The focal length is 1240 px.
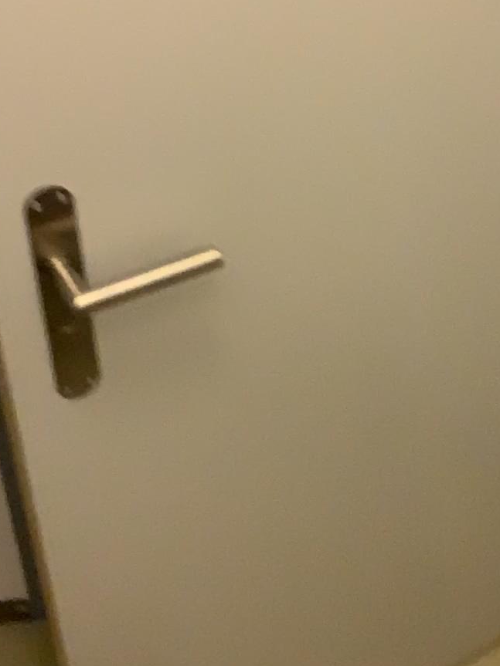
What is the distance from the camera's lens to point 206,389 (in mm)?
1211

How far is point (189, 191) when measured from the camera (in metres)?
1.04

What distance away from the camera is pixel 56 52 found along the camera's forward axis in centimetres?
90

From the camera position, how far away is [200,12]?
36.9 inches

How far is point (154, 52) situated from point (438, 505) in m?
0.82

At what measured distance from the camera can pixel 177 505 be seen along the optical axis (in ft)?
4.27

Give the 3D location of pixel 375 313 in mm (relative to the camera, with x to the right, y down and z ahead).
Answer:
(128, -20, 1267)

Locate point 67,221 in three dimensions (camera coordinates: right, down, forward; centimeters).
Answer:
(-15, -9, 100)

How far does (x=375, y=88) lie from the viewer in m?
1.08

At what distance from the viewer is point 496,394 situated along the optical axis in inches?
58.2

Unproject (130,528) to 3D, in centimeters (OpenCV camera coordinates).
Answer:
(-12, 20, 129)

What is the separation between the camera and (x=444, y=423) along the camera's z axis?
1.46 metres

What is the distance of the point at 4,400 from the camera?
1102mm
